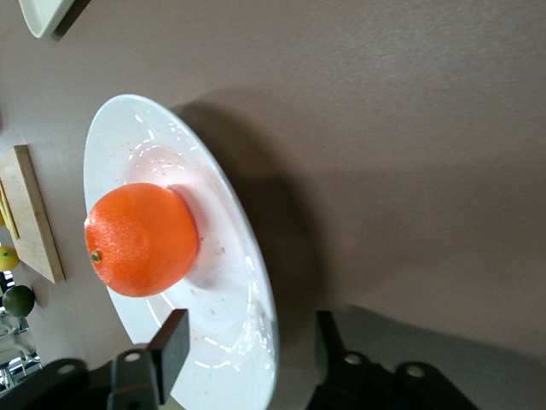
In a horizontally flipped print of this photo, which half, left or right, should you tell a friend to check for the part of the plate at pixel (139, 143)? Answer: right
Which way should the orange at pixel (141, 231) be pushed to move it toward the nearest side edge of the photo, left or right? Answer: left
